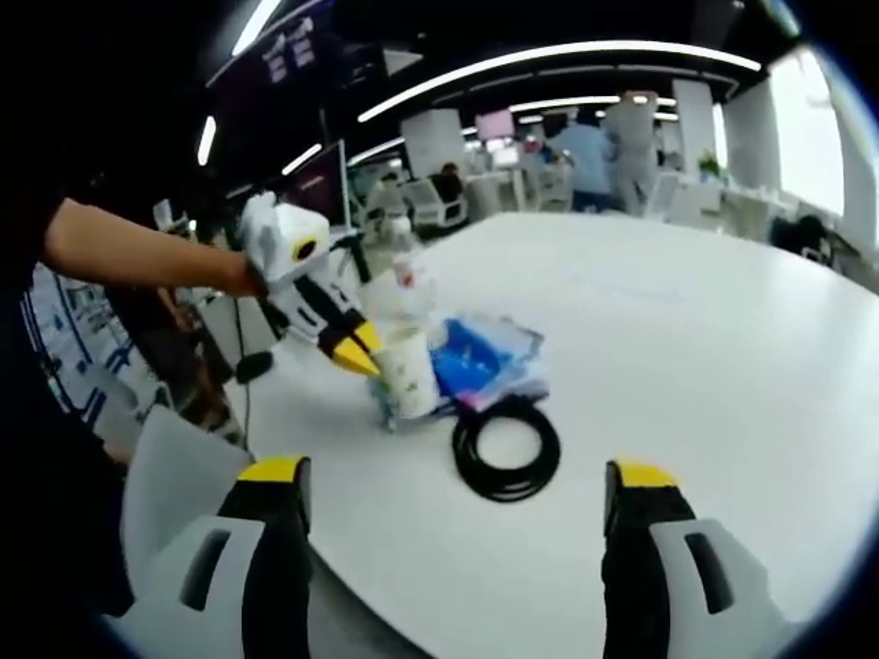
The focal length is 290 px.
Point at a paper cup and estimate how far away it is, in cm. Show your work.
Position in the image: (404, 364)
Opposite edges: (384, 379), (432, 368)
Apparent size = √((432 - 384)² + (379 - 368)²) = 49 px
Actual size ≈ 4.8 cm
Distance from the camera = focal length · actual size / apparent size = 290 · 4.8 / 49 = 28.4 cm
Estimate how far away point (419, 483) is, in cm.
25.1
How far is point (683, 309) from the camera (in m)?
0.370
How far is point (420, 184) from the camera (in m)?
2.990
